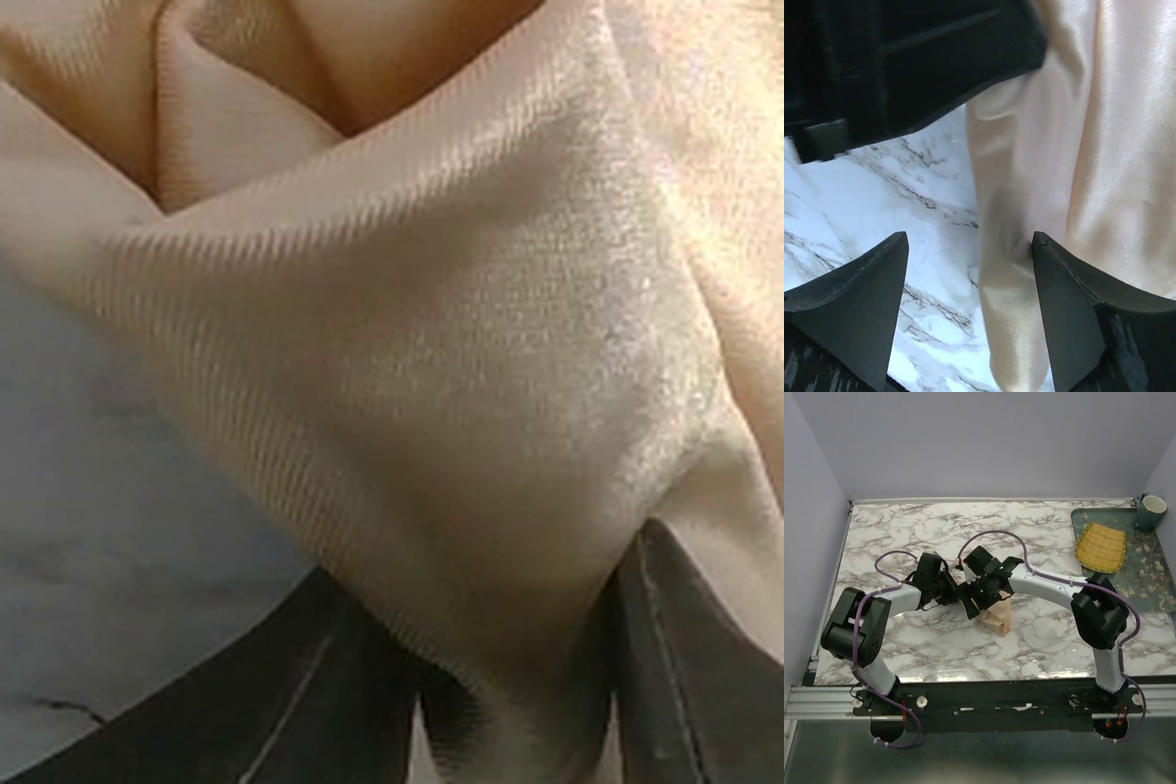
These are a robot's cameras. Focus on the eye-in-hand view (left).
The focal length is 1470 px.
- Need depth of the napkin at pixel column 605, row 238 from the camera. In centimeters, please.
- 11.8 cm
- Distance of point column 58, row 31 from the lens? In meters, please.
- 0.112 m
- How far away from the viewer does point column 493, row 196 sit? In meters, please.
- 0.109 m
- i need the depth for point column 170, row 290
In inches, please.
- 4.2 in
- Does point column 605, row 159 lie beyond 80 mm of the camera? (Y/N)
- Y
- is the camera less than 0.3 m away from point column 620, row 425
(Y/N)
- Y
